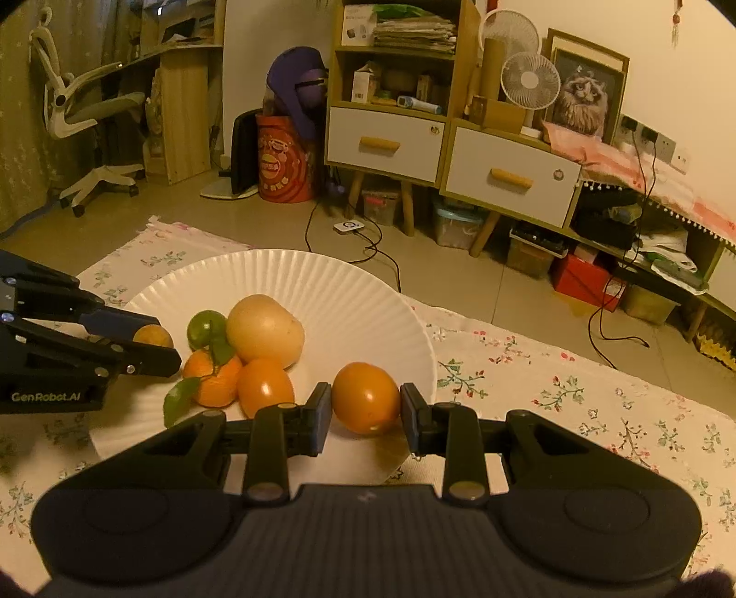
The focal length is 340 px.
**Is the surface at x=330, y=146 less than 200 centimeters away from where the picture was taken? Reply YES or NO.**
YES

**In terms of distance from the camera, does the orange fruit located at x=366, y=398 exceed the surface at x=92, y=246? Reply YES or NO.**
NO

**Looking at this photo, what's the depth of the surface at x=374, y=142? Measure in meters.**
0.937 meters or so.

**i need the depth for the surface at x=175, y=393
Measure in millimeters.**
It's about 161 millimeters away.

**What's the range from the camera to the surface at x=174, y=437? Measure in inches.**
Somewhere near 2.8 inches.

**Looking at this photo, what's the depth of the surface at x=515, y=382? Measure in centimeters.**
The depth is 23.3 centimeters.

